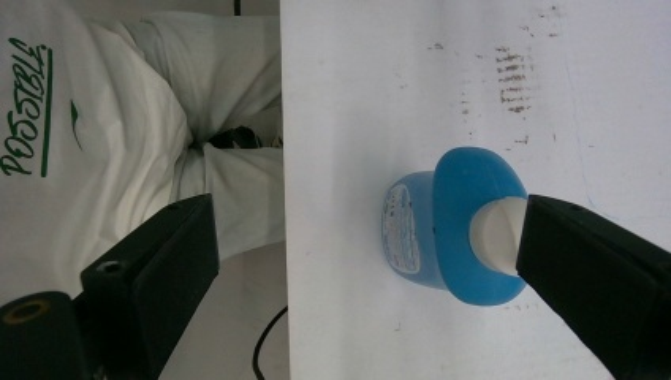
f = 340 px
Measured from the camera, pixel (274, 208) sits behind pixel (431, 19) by 0.100 m.
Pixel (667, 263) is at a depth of 0.064 m.
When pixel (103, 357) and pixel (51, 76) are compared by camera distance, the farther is pixel (51, 76).
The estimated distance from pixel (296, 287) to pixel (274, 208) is 0.160 m.
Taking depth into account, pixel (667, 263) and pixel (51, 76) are 0.450 m apart.
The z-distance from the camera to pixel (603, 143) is 0.348 m.
